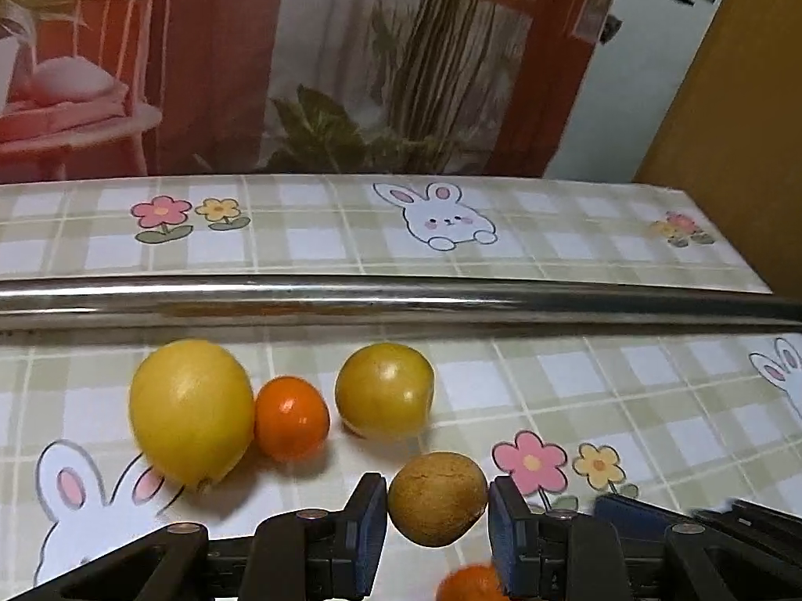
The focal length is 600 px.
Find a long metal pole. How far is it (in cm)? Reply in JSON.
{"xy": [99, 302], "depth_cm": 25.7}
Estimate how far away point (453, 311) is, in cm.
32.4
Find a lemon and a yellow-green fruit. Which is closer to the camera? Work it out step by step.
Lemon: pixel (191, 397), depth ≈ 21.1 cm
Yellow-green fruit: pixel (438, 492), depth ≈ 13.2 cm
Depths: 13.2 < 21.1
Closer: yellow-green fruit
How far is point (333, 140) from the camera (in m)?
0.607
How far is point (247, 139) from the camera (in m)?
0.566
